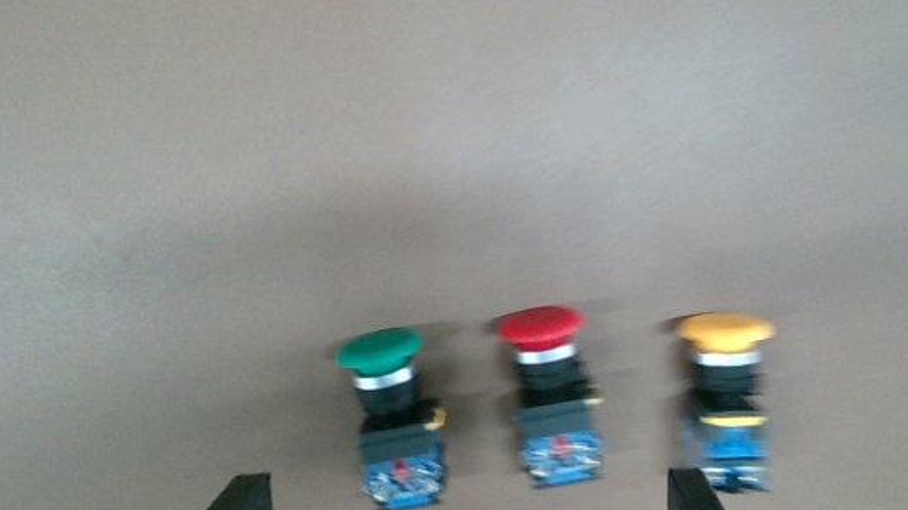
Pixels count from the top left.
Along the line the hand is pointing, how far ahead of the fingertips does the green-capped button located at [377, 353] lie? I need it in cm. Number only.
13.6
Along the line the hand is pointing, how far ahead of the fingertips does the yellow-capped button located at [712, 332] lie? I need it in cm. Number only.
14.2
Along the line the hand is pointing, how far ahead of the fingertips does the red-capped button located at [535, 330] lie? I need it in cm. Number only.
13.7
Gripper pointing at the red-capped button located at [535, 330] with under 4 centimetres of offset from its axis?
Yes.
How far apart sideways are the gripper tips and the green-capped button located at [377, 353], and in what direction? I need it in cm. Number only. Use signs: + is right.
-4.9
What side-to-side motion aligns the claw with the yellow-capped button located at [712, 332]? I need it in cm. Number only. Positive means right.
+10.2
